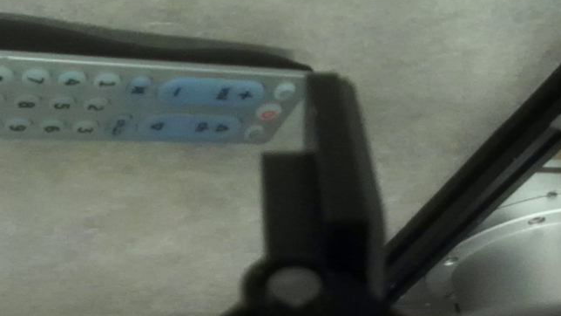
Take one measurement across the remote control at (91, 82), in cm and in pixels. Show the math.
Real size ≈ 3.9 cm
Endpoints: (89, 141), (93, 33)
Apparent size = sqrt((93 - 89)^2 + (141 - 33)^2) = 108 px
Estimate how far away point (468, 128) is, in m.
0.436
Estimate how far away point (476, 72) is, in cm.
39.8
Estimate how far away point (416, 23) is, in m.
0.362
